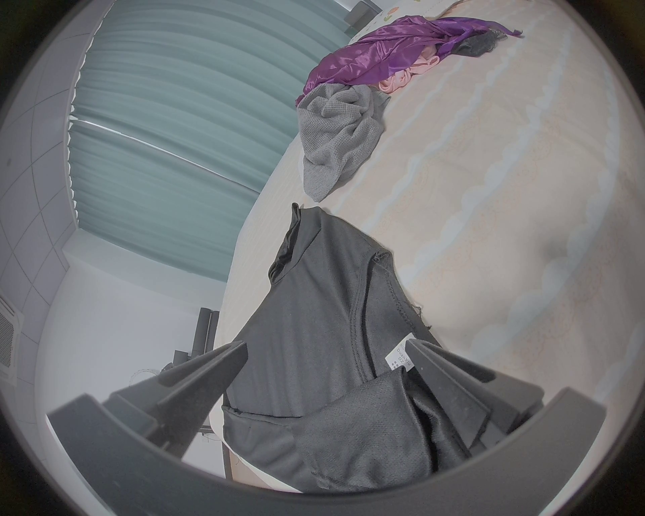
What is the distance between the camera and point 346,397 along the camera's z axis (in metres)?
0.124

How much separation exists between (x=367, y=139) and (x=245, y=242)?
0.849 metres

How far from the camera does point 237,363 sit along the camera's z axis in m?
0.076

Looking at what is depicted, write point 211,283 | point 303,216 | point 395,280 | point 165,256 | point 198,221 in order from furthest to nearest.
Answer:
point 211,283 → point 165,256 → point 198,221 → point 303,216 → point 395,280

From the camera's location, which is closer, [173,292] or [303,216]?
[303,216]

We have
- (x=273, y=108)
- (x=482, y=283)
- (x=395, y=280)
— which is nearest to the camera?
(x=482, y=283)

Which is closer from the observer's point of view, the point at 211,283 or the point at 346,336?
the point at 346,336

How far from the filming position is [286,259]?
328 millimetres

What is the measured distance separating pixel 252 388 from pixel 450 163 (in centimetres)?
45.2

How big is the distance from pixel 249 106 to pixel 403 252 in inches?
60.71

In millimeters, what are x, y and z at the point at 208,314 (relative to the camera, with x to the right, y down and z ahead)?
(-1532, 758, 2017)

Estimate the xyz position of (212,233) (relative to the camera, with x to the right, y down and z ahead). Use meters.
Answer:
(-1.255, -0.277, 1.785)

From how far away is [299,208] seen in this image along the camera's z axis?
37.4 cm

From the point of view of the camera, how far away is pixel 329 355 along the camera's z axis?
0.166 metres

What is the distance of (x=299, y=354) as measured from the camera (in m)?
0.204

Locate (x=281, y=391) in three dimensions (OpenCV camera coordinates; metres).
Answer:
(-0.057, 0.188, 0.206)

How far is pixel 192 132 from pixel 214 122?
208mm

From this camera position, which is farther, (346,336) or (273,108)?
(273,108)

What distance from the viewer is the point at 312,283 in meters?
0.237

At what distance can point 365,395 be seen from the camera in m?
0.112

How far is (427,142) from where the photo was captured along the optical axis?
150mm

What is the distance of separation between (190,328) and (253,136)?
2.339m

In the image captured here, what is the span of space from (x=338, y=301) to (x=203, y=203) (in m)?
1.878
